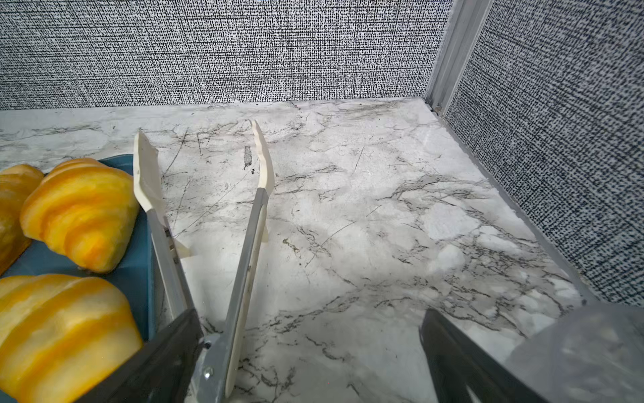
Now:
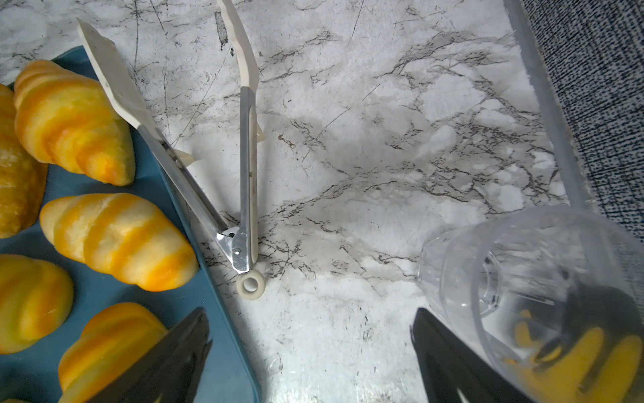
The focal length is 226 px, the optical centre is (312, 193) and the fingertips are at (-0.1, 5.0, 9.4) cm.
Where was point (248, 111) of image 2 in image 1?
[259, 208]
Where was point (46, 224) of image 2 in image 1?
out of view
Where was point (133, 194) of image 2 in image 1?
[107, 281]
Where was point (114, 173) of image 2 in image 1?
[98, 255]
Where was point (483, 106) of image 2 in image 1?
[482, 231]
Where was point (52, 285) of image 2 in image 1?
out of view
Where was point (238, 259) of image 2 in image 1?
[206, 387]
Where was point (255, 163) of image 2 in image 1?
[256, 259]
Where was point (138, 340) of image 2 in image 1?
out of view
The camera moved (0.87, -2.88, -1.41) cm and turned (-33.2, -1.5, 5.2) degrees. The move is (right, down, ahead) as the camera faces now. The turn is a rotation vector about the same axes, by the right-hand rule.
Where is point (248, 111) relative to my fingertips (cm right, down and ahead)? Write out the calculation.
In image 1: (259, 208)
Lens distortion: small, but non-square pixels can throw off triangulation
Depth by eye ≈ 17.8 cm
Right of the camera ≈ -5.1 cm
Down from the camera ≈ -6.0 cm
From the fingertips = (right, down, depth) - fingertips = (-5.1, -6.0, 17.8) - (-0.1, 5.0, 9.4) = (-5.0, -11.0, 8.4) cm
Between the fingers? no
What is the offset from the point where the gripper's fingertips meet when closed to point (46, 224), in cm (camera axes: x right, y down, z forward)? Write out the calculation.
In image 1: out of view, so can't triangulate
Depth by eye ≈ 17.6 cm
Right of the camera = (x - centre x) * depth / focal length = (46 - 312) * 17.6 / 226 = -20.7 cm
Down from the camera = (y - centre y) * depth / focal length = (224 - 193) * 17.6 / 226 = 2.4 cm
From the fingertips = (right, down, depth) - fingertips = (-20.7, 2.4, 17.6) - (-0.1, 5.0, 9.4) = (-20.6, -2.6, 8.2) cm
Between the fingers? no
